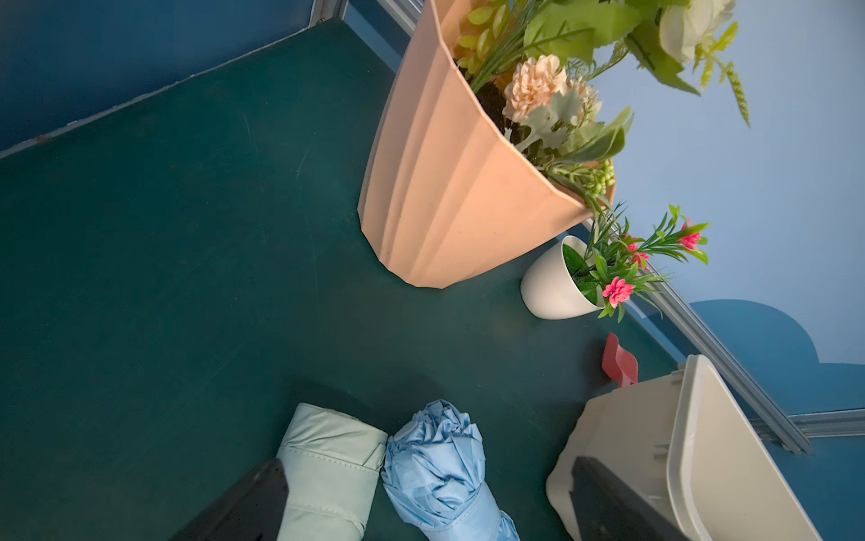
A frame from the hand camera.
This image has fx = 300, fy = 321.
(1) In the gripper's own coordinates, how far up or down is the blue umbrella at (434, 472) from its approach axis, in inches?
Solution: 4.3 in down
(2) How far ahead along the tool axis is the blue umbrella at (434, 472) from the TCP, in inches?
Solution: approx. 2.7 in
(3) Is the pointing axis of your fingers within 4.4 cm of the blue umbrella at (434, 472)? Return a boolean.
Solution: false
